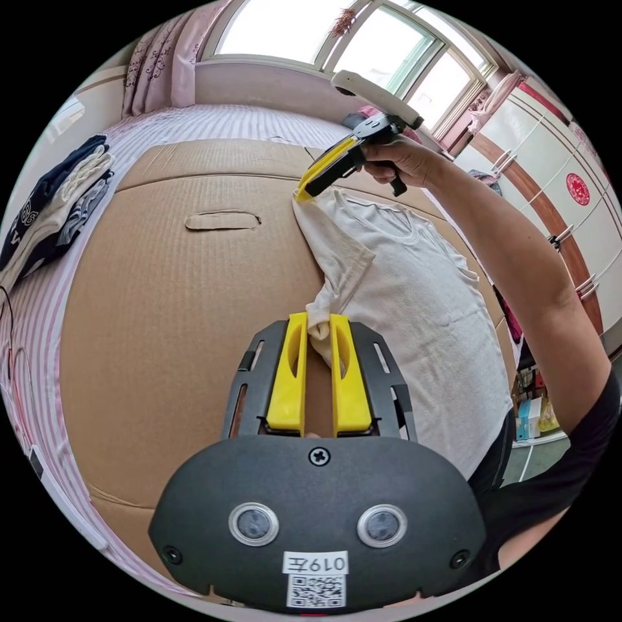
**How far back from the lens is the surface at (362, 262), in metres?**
Looks like 0.322 metres.

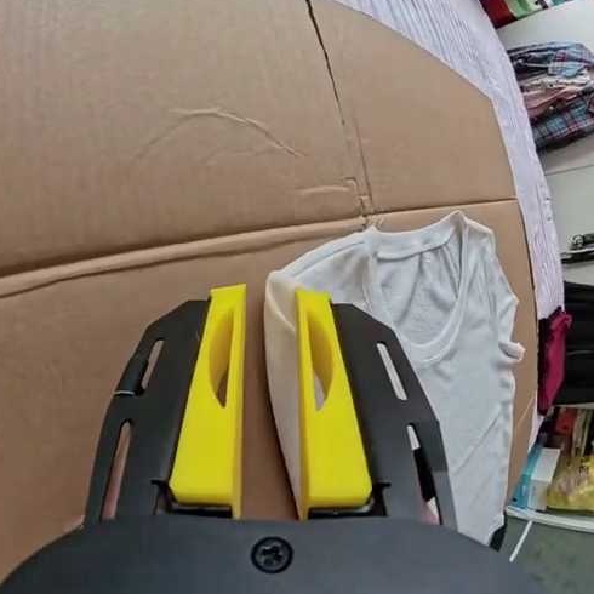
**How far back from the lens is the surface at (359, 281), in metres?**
Looks like 0.337 metres.

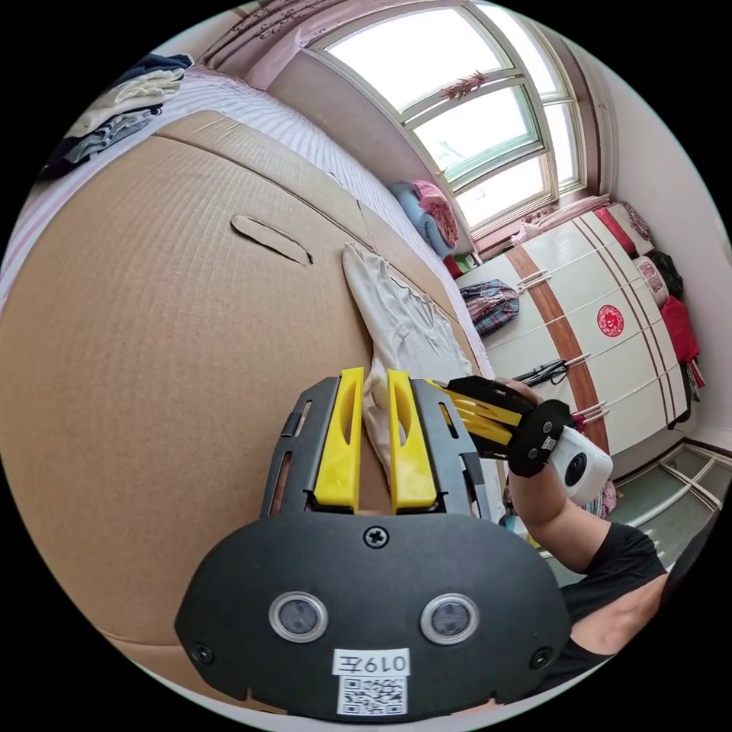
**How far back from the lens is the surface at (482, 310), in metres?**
Looks like 2.336 metres.

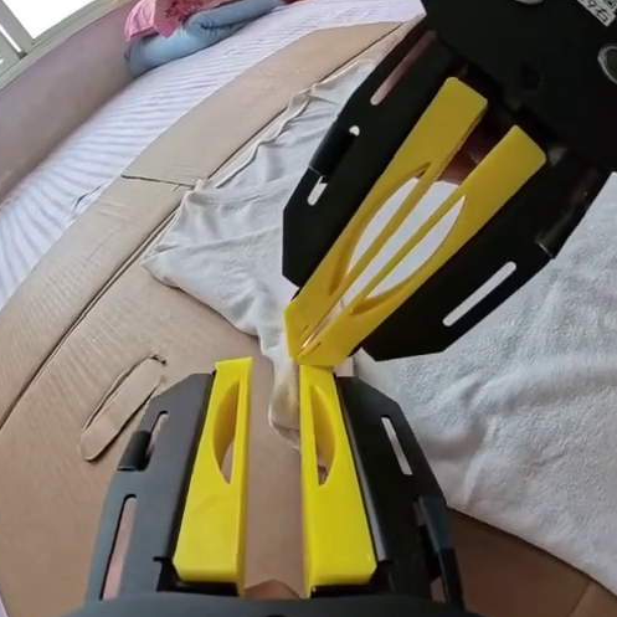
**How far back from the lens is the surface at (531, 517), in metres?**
Looks like 0.163 metres.

